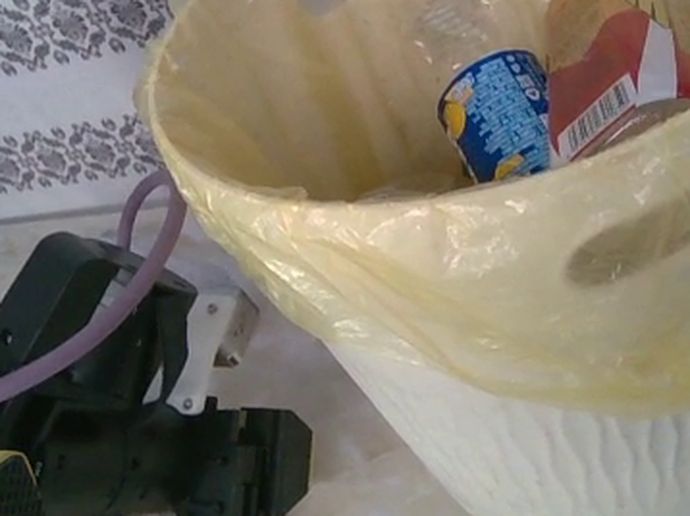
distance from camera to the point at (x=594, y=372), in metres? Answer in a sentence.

The z-distance from the camera to the point at (x=594, y=372) is 0.248 metres.

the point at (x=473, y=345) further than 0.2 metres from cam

Yep.

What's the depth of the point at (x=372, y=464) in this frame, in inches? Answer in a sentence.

The point at (x=372, y=464) lies at roughly 19.6 inches from the camera.

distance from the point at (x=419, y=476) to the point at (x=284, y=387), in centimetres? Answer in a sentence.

The direct distance between the point at (x=419, y=476) and the point at (x=284, y=387) works out to 13.2 centimetres.

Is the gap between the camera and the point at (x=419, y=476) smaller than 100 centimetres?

Yep.

